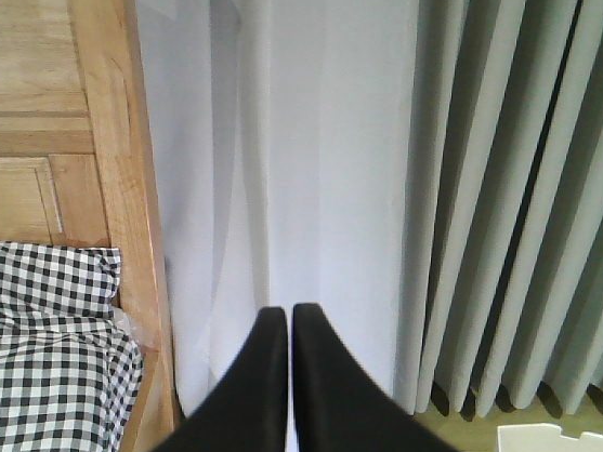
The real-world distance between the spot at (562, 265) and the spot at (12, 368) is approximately ninety-eight centimetres.
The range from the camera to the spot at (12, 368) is sixty-three centimetres.
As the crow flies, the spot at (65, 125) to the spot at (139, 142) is ten centimetres.
